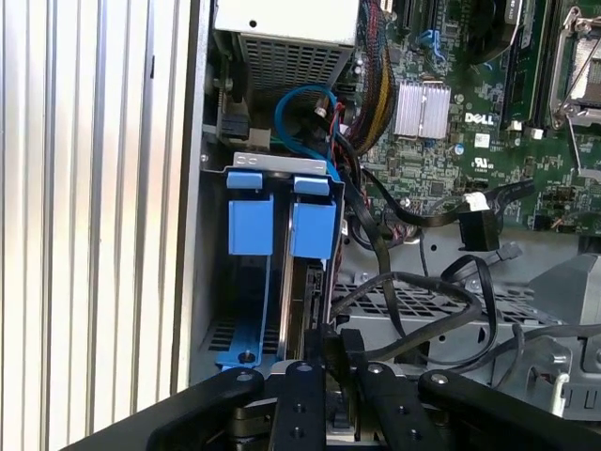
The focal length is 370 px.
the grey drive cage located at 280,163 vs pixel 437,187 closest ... the grey drive cage located at 280,163
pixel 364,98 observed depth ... 23.8 cm
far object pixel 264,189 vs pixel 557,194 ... pixel 557,194
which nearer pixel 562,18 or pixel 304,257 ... pixel 304,257
